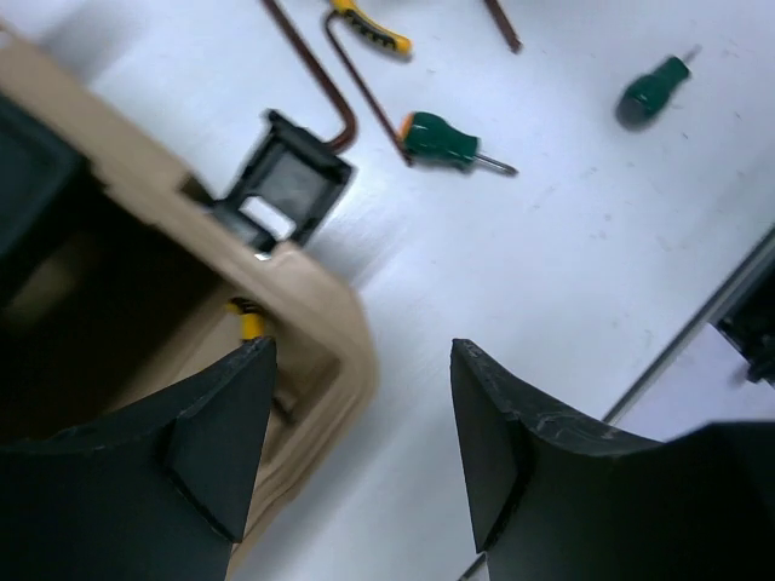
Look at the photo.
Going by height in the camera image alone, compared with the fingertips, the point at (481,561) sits lower.
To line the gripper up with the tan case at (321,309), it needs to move 0.7 inches left.
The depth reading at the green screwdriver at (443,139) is 14.2 inches.
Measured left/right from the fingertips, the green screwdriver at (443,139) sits 2.1 inches right.
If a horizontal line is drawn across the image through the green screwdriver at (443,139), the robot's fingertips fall below it.
